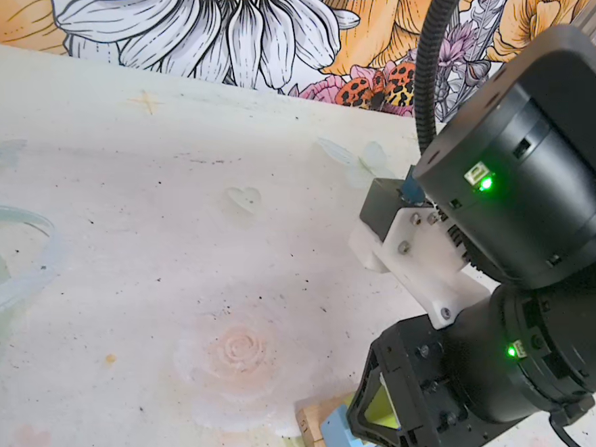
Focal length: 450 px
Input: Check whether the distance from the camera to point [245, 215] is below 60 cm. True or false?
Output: true
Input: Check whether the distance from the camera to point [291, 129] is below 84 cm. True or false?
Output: true
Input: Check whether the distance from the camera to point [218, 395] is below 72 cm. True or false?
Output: true
